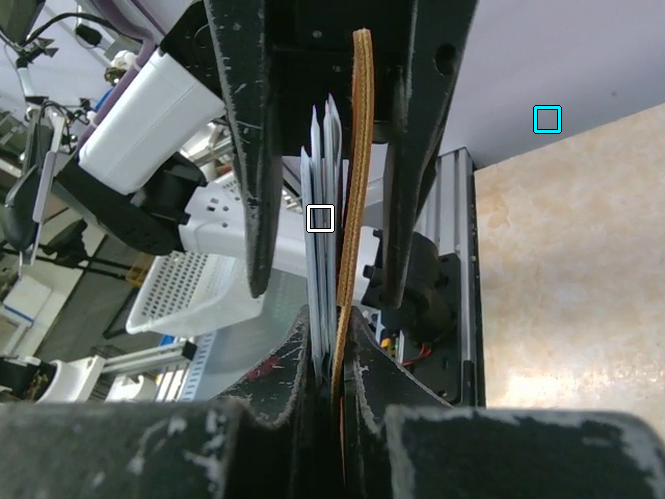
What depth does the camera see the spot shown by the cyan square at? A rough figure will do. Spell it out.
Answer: Sixty-four centimetres
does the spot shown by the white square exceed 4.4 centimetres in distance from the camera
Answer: Yes
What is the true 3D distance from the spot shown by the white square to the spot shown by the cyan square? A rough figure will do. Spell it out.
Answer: Sixty-four centimetres
